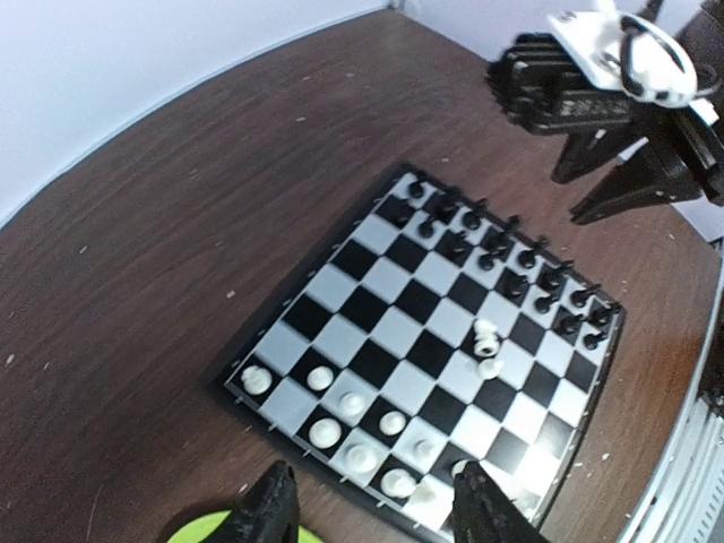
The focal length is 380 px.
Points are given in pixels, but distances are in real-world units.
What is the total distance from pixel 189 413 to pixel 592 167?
33.5 centimetres

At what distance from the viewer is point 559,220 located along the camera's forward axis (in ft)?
1.271

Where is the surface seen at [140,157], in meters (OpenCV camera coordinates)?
(-0.267, -0.143, 0.369)

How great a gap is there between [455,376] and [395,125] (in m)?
0.294

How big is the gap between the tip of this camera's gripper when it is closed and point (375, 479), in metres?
0.176

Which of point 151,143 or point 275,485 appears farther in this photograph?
point 151,143

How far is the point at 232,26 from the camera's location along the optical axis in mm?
425

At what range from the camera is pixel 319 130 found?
1.332 feet

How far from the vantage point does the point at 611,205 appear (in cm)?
17.3

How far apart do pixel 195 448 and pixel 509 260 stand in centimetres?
31.3

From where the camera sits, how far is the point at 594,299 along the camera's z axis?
0.330m

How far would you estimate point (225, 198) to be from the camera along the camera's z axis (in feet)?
1.160

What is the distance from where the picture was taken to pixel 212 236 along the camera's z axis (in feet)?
1.096

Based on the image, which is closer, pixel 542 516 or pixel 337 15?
pixel 542 516

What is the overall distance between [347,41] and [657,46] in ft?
1.699

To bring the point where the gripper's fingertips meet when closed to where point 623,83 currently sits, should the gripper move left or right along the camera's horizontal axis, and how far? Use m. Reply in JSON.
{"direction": "right", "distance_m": 0.080}

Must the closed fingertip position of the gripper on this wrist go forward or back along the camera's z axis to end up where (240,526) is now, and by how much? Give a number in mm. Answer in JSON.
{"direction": "back", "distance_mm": 33}

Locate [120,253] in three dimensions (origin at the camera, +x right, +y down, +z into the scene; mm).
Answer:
(-245, -27, 316)

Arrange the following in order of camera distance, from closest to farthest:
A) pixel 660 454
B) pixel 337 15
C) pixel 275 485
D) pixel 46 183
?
pixel 275 485
pixel 660 454
pixel 46 183
pixel 337 15

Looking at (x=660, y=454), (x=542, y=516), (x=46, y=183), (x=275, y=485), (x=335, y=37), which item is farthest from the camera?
(x=335, y=37)

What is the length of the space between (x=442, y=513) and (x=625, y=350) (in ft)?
0.807

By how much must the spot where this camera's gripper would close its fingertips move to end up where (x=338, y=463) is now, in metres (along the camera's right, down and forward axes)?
(-0.025, 0.075, 0.156)

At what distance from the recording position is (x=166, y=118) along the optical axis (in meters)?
0.399

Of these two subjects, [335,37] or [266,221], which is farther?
[335,37]

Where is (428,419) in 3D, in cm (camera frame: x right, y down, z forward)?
(4.2, 10.2, 26.9)

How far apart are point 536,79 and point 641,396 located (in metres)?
0.348

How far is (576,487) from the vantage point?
0.874 ft
